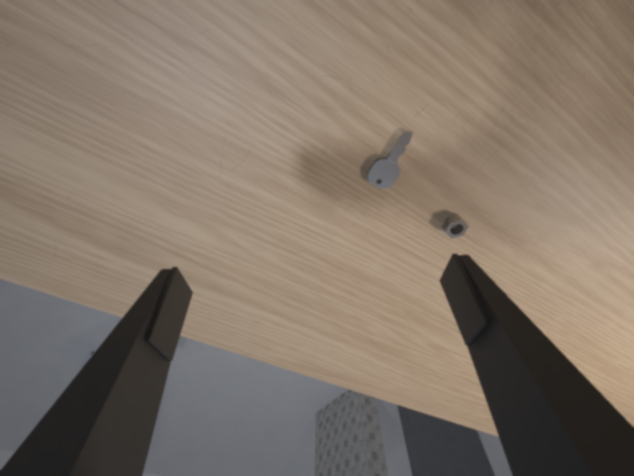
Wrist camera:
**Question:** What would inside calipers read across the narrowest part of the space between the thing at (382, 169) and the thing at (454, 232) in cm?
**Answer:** 5.8 cm

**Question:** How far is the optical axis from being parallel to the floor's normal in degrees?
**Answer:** 36 degrees

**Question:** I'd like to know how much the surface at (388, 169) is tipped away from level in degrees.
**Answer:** 0 degrees

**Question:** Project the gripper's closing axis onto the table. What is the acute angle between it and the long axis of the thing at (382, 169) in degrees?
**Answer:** 62 degrees

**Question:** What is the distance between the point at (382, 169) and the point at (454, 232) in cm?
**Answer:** 8.5 cm

